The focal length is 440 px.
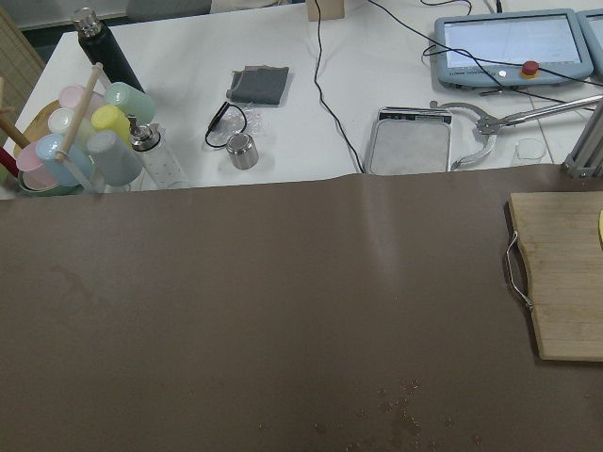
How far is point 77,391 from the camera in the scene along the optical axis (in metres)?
0.593

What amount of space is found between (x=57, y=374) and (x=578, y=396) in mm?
670

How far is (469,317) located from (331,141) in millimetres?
475

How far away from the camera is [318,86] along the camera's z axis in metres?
1.001

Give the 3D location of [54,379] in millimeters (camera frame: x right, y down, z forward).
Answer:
(-345, 210, 608)

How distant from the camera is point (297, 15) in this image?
3.812 feet

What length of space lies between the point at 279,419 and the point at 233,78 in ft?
2.611

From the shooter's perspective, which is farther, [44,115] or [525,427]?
[44,115]

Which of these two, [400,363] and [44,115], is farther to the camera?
[44,115]

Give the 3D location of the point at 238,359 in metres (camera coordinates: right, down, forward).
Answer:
(-0.084, 0.175, 0.585)

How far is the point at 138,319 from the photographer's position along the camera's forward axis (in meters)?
0.637

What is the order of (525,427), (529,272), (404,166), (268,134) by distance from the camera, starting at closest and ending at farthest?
(525,427) < (529,272) < (404,166) < (268,134)

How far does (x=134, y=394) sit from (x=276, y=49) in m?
0.859

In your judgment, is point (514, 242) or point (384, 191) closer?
point (514, 242)

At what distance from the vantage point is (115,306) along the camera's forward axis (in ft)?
2.145

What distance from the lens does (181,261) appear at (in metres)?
0.679

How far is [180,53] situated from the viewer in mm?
1148

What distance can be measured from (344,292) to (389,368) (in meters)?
0.118

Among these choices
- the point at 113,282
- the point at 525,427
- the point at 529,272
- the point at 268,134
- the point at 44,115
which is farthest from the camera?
the point at 44,115

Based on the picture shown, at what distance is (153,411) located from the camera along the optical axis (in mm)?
565

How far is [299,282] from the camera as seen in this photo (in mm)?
631

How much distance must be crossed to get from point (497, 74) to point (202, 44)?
0.731 m

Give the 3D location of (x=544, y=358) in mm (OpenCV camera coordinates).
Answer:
(289, 155, 521)
